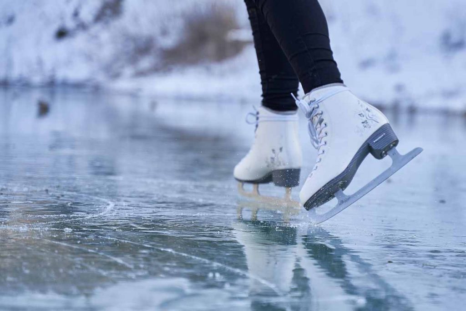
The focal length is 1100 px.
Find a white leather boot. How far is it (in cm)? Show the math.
Pixel: (341, 139)
Edge pixels: (322, 203), (353, 94)
Size in the image = sqrt((353 - 322)^2 + (203 - 94)^2) = 113 px
Actual size ≈ 24.8 cm
Distance = focal length * actual size / size in the image = 1100 * 24.8 / 113 = 241.4 cm
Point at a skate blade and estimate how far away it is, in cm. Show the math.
Pixel: (367, 188)
Edge pixels: (312, 222), (421, 148)
Size in the image = sqrt((421 - 312)^2 + (222 - 148)^2) = 132 px
Actual size ≈ 28.3 cm
Distance = focal length * actual size / size in the image = 1100 * 28.3 / 132 = 235.8 cm
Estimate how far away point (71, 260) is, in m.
1.941
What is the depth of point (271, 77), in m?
2.806
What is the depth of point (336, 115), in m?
2.407
